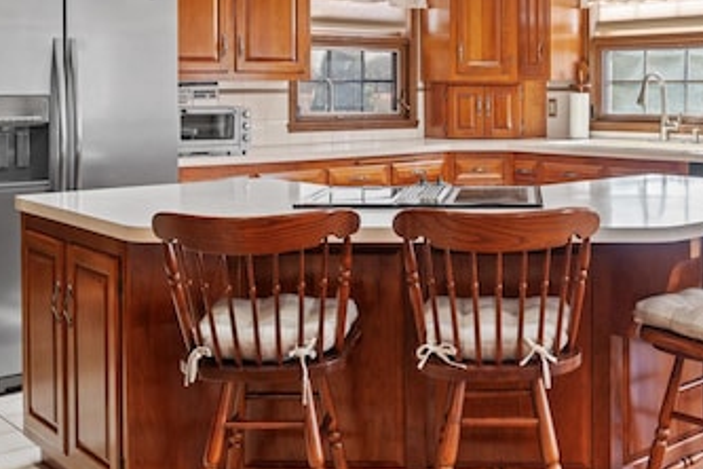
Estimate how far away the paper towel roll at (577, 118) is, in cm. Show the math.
Opposite edges: (579, 92), (579, 139)
Real size ≈ 30.6 cm
Size in the image = 139 - 92 = 47 px
Focal length ≈ 970 px
Distance = focal length * real size / size in the image = 970 * 30.6 / 47 = 631.5 cm
